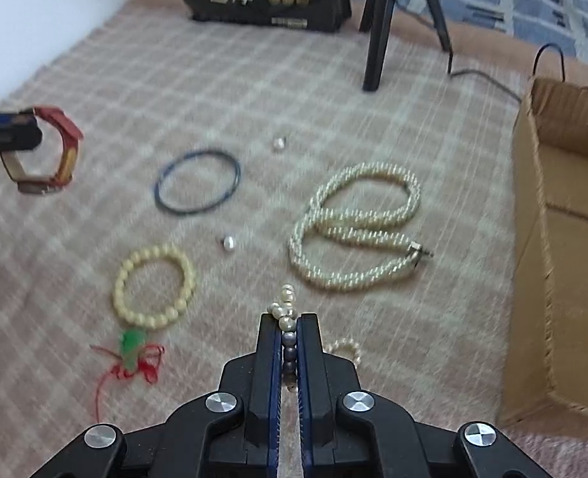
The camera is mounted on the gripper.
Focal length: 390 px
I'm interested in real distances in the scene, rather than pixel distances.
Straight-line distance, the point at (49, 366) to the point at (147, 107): 10 inches.
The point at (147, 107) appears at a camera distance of 14 inches.
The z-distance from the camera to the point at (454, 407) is 7 inches.
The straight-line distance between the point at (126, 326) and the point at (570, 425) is 10 inches.
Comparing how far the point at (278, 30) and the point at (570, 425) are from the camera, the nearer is the point at (570, 425).
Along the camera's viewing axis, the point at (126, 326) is 9 inches out.
